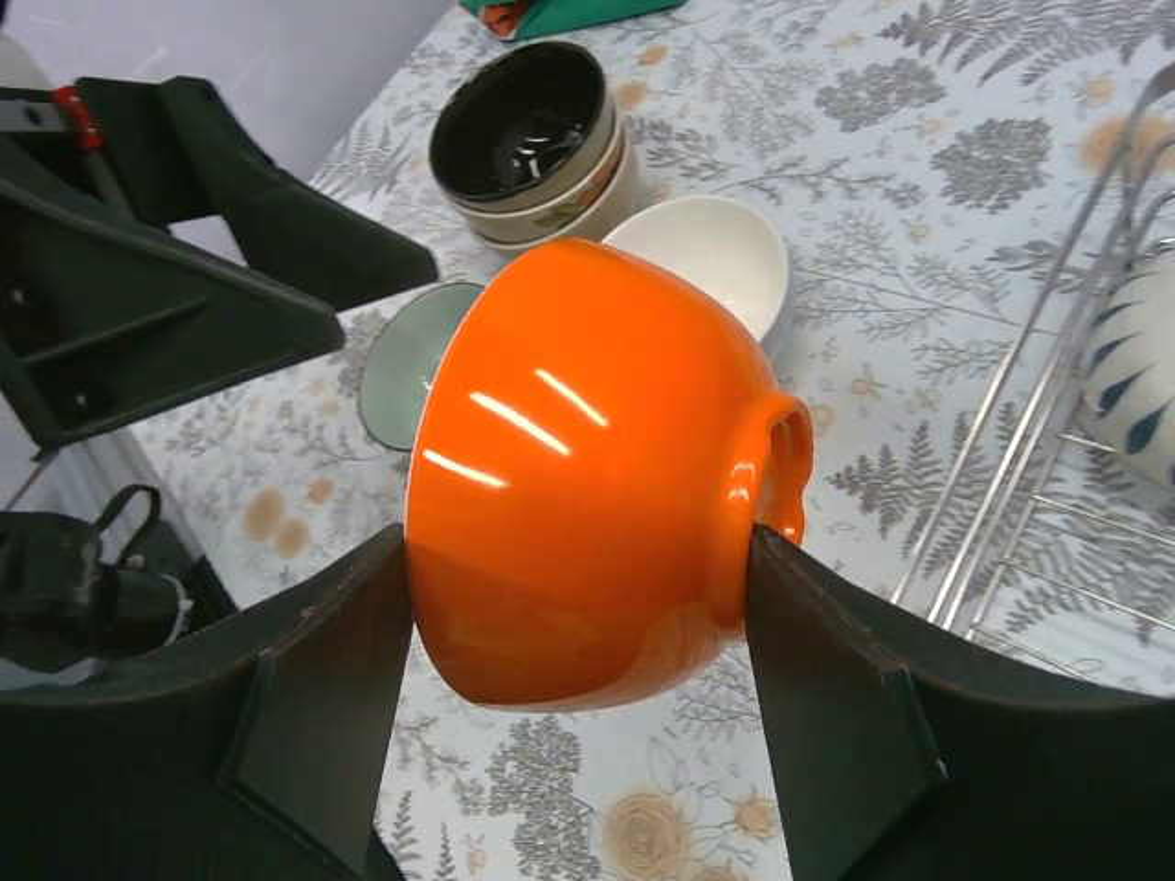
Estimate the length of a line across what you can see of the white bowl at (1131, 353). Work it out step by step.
True size: about 7.1 cm
Edges: (1129, 276), (1129, 463)
Size in the image = 463 - 276 = 187 px
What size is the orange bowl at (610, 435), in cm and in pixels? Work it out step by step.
True size: about 9.3 cm
Edges: (579, 706), (638, 259)
Size in the image = sqrt((638 - 579)^2 + (706 - 259)^2) = 451 px
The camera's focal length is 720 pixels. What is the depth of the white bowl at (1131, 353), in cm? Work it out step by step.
Depth = focal length * true size / size in the image = 720 * 7.1 / 187 = 27.3 cm
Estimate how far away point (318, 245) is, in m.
0.281
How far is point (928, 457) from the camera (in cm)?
34.0
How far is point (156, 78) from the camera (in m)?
0.604
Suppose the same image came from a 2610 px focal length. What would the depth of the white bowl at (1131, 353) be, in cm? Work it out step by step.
Depth = focal length * true size / size in the image = 2610 * 7.1 / 187 = 99.1 cm
